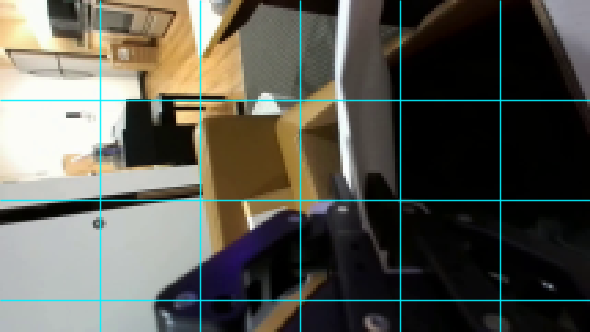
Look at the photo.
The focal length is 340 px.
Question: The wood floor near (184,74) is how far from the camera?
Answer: approx. 3.62 metres

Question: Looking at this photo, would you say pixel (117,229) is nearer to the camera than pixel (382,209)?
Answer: no

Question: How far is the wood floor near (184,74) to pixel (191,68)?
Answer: approx. 0.28 metres

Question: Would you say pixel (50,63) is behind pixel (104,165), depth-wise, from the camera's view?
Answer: yes

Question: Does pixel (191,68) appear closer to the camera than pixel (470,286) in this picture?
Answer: no

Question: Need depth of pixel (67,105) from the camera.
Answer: approx. 4.86 metres

